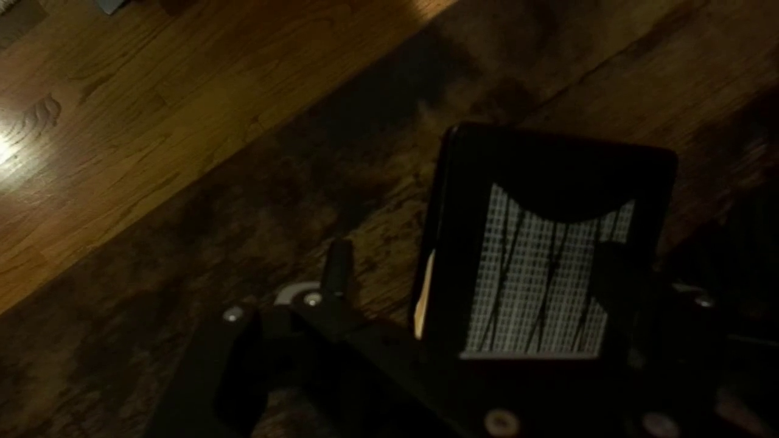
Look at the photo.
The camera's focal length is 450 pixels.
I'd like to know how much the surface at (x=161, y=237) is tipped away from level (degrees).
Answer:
Around 0 degrees.
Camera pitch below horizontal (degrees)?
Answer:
Around 76 degrees.
